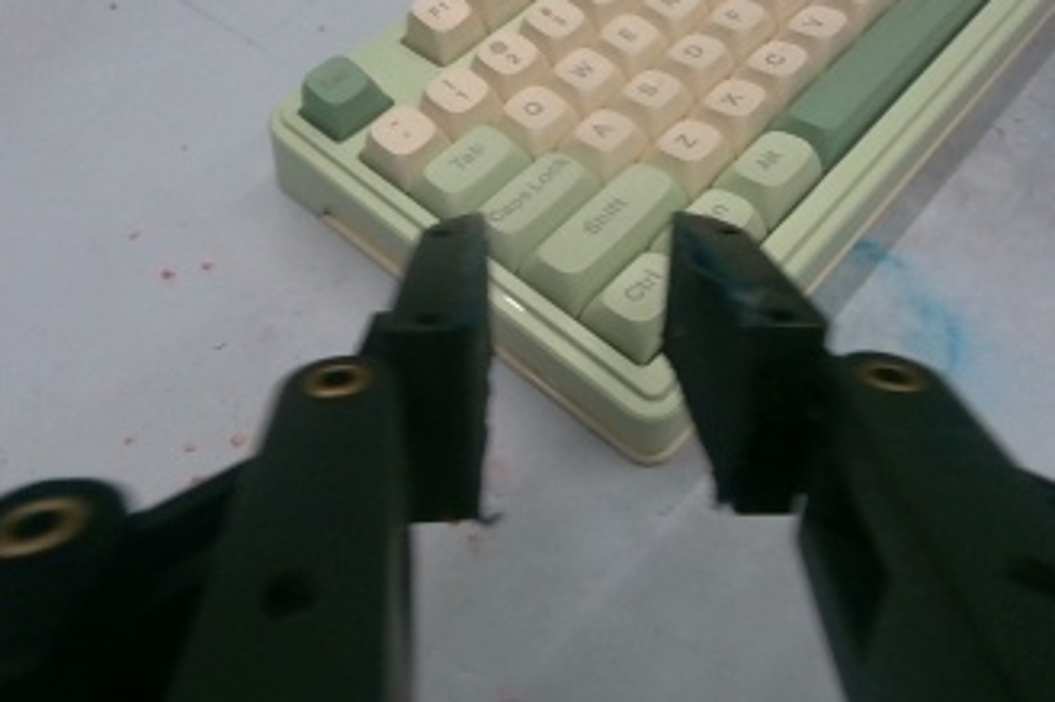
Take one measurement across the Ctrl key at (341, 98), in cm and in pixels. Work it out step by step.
Real size ≈ 1.9 cm
Edge pixels: (315, 125), (365, 75)
Apparent size = √((365 − 315)² + (125 − 75)²) = 71 px
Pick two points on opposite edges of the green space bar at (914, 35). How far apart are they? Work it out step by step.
Real size ≈ 1.6 cm
Edge pixels: (890, 11), (931, 52)
Apparent size = √((931 − 890)² + (52 − 11)²) = 58 px
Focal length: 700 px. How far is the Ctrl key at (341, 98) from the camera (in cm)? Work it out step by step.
Depth = focal length × real size / apparent size = 700 × 1.9 / 71 = 18.7 cm
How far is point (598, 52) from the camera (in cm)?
19.2
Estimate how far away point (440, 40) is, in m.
0.195
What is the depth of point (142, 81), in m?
0.262
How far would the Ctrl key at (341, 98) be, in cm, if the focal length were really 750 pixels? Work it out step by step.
Depth = focal length × real size / apparent size = 750 × 1.9 / 71 = 20.1 cm
